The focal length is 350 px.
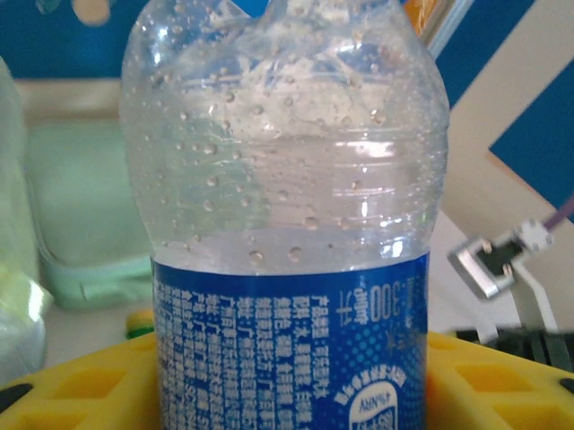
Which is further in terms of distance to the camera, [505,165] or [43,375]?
[505,165]

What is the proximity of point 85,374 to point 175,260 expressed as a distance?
0.034m

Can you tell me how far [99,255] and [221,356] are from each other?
1.080ft

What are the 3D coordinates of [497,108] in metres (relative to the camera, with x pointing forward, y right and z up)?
(0.667, 0.401, 0.202)

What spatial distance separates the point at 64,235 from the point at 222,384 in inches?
13.83

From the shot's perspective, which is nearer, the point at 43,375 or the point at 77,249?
the point at 43,375

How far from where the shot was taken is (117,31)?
16.39 inches

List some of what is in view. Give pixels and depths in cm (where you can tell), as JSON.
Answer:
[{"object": "mint-green case", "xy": [81, 215], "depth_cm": 35.9}, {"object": "clear water bottle", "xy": [287, 179]}]

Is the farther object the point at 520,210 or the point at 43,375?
the point at 520,210

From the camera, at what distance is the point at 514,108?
0.645 m

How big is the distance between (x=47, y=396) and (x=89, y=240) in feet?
1.054

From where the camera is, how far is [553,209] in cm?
62.9

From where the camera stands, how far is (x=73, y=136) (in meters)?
0.414

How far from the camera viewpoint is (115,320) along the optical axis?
0.388m

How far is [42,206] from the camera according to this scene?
35.0 cm

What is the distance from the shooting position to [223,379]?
5.3 cm

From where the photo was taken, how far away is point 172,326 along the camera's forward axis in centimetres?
5.8

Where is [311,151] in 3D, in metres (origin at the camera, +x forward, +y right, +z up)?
(0.055, 0.004, 0.010)
